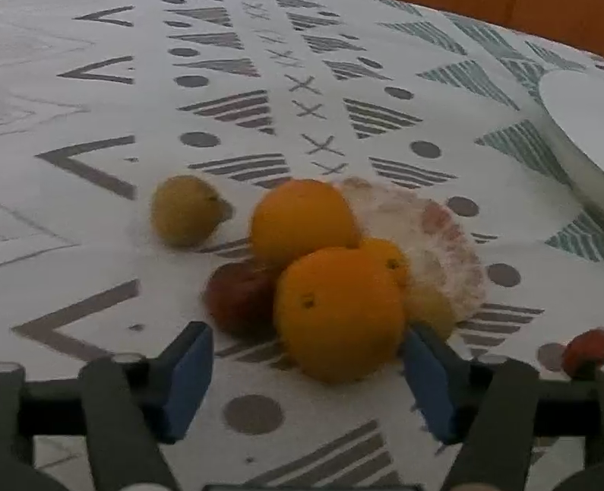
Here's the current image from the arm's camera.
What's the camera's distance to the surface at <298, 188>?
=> The depth of the surface at <298, 188> is 8.1 in.
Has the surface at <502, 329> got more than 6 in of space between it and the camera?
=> Yes.
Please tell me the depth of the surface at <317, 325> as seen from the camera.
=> The surface at <317, 325> has a depth from the camera of 6.6 in.
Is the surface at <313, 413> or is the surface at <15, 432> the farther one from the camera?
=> Comparing how far the surface at <313, 413> and the surface at <15, 432> are from the camera, the farther is the surface at <313, 413>.
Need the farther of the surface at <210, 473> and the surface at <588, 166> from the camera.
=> Between the surface at <210, 473> and the surface at <588, 166>, the greater distance from the camera belongs to the surface at <588, 166>.
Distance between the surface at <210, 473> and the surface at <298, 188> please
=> Going straight from the surface at <210, 473> to the surface at <298, 188> covers 4.1 in.
